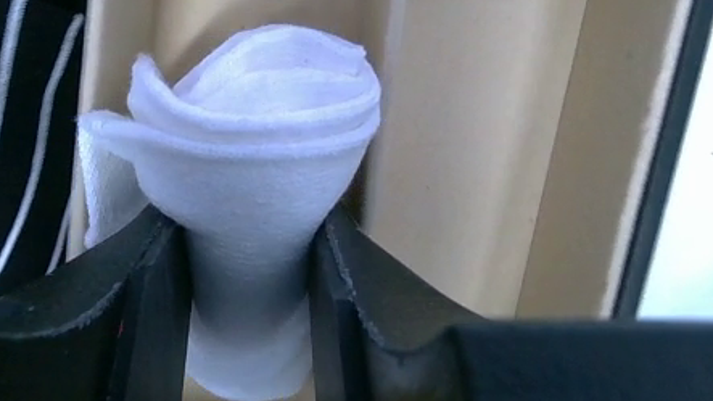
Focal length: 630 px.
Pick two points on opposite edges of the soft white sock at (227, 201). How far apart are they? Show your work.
True span ~ 4.9 cm
Opposite edges: (83, 161), (317, 227)
Span in pixels = sqrt((317 - 83)**2 + (227 - 161)**2) = 243 px
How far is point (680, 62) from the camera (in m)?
0.13
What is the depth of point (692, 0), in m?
0.12
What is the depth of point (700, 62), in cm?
12.6
